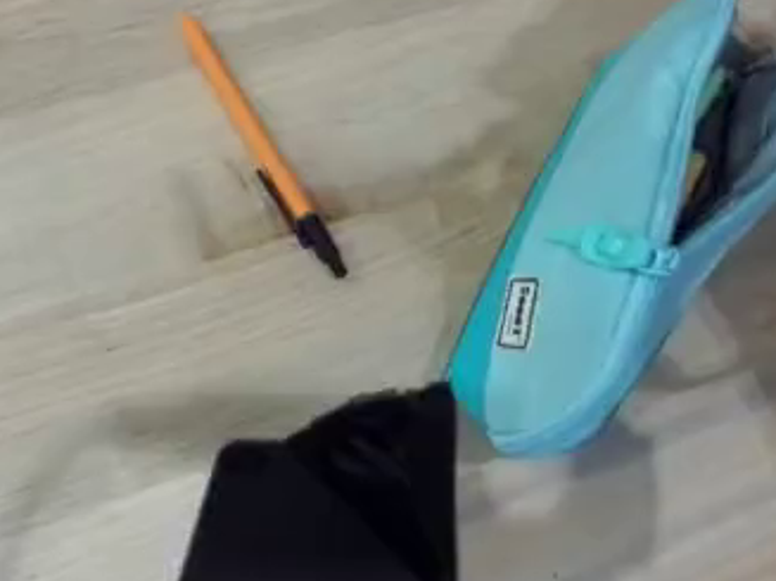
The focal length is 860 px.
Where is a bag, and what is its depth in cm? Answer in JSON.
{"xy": [622, 231], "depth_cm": 35.7}
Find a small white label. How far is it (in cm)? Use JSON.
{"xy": [518, 318], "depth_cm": 38.6}
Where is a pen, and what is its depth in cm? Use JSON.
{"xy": [274, 176], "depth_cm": 40.9}
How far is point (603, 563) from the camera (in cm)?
42.6
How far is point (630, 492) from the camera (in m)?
0.433
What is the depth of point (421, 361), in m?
0.420
